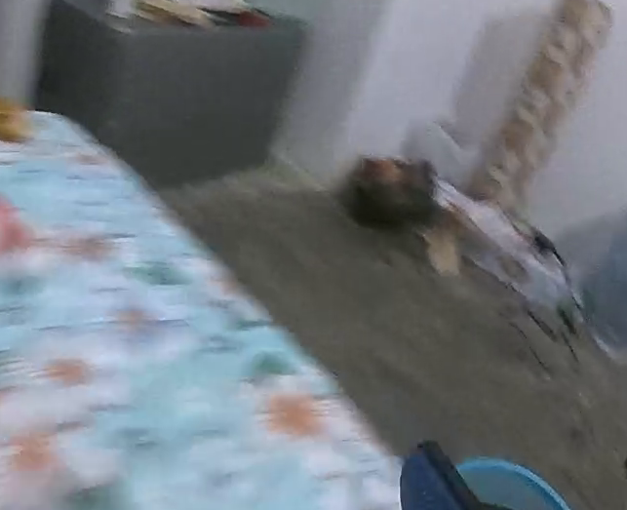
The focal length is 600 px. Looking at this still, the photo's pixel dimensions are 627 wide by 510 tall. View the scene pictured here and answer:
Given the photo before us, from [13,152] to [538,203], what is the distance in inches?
63.38

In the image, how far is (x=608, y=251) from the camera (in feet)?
5.112

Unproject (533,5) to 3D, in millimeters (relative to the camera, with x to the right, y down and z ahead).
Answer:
(682, -735, 1591)

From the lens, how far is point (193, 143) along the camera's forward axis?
4.453ft

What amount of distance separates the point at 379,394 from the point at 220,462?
873 mm

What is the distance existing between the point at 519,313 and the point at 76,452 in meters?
1.428

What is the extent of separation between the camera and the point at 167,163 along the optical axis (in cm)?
133.0

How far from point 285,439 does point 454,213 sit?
1.349m

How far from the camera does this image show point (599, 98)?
155.2 centimetres

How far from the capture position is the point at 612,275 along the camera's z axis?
1518 millimetres

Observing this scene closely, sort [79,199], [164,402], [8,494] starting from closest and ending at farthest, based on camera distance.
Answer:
1. [8,494]
2. [164,402]
3. [79,199]

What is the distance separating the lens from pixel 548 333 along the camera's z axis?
1482 millimetres

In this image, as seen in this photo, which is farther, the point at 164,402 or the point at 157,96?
the point at 157,96

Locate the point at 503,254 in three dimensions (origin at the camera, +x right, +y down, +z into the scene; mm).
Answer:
(516, -9, 1561)

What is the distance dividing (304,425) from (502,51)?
1682 millimetres

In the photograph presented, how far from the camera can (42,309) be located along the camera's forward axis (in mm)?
303

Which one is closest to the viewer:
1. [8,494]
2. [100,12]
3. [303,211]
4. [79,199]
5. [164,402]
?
[8,494]

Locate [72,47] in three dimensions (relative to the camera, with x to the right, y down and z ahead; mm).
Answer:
(-475, -438, 1107)

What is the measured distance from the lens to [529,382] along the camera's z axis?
1.304 meters

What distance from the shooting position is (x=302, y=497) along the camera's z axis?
0.273 meters

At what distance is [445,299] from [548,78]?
688mm

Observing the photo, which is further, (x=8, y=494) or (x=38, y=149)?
(x=38, y=149)

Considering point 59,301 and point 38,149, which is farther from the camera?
point 38,149
